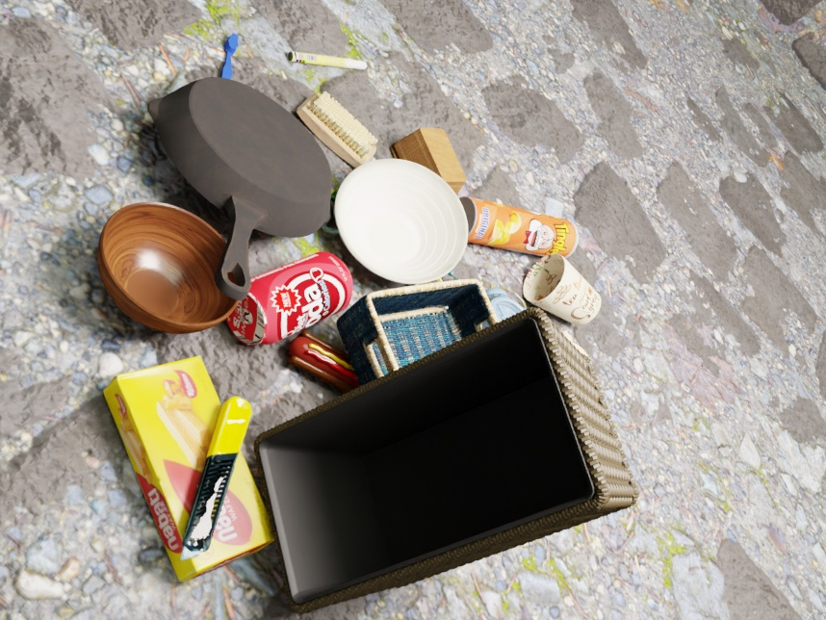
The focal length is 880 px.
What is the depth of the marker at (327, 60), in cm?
125.6
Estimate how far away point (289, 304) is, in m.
0.949
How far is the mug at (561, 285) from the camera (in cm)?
132.3
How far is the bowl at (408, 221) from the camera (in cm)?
113.5
